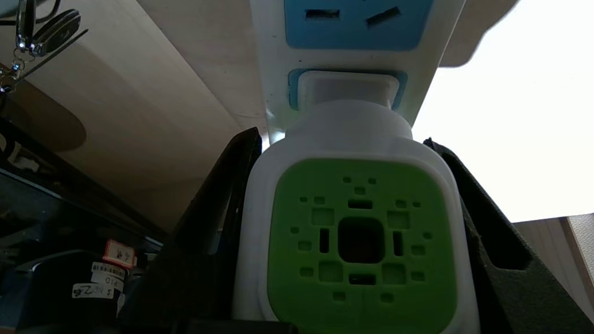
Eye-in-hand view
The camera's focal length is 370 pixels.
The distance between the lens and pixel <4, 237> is 38.9 centimetres.
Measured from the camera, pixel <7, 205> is 34.6 centimetres away.
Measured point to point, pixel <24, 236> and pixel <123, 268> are 10.2 centimetres apart.
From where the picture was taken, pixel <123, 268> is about 42.6 centimetres away.
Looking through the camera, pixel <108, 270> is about 41.0 centimetres away.
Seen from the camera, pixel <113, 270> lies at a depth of 41.4 centimetres.
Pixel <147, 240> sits 43.7 centimetres from the camera.
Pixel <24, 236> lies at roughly 39.1 centimetres from the camera.
